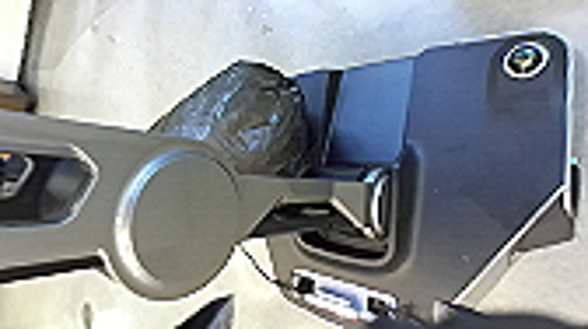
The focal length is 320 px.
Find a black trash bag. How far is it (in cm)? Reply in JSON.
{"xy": [239, 113], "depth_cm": 54.7}
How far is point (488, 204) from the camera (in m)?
0.478
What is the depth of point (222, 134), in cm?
53.4
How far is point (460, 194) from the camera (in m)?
0.504
